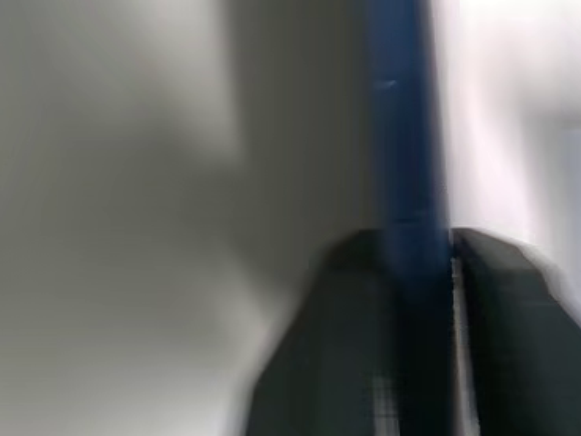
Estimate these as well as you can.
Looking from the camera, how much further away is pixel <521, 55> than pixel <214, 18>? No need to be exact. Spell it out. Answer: Seven centimetres
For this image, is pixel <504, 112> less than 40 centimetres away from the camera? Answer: Yes
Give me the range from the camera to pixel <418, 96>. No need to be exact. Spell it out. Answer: Eight centimetres
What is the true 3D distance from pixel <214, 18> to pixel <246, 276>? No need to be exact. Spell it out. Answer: Four centimetres
